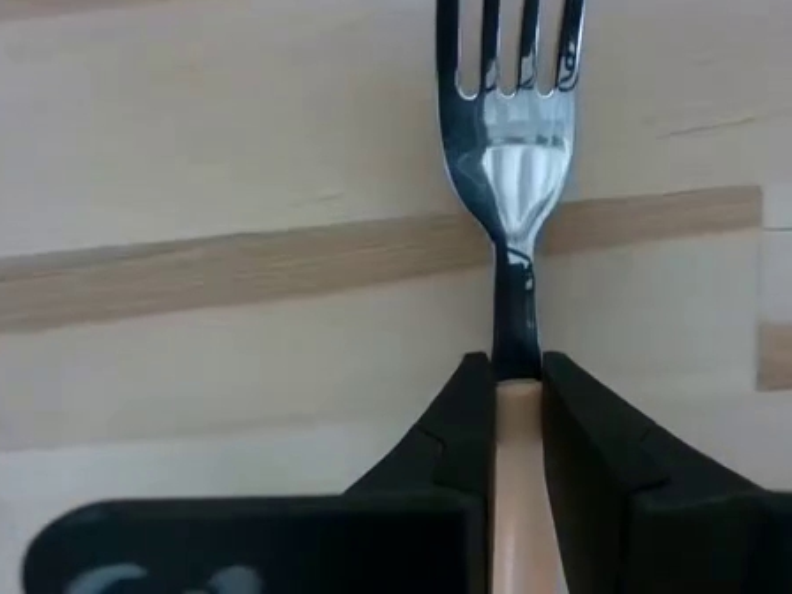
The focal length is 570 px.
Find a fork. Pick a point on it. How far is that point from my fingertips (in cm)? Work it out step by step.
Where the fingertips would meet: at (516, 382), depth: about 11.0 cm
Fork: at (506, 128), depth: about 9.2 cm
Forward = object depth - fingertip depth = 9.2 - 11.0 = -1.8 cm
Right of the fingertips: about -0.3 cm
Down from the fingertips: about -4.4 cm
Total distance = sqrt(forward^2 + right^2 + down^2) = sqrt((-1.8)^2 + (-0.3)^2 + (-4.4)^2) = 4.8 cm
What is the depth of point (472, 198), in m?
0.094
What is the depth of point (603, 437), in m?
0.072
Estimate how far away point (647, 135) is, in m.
0.098
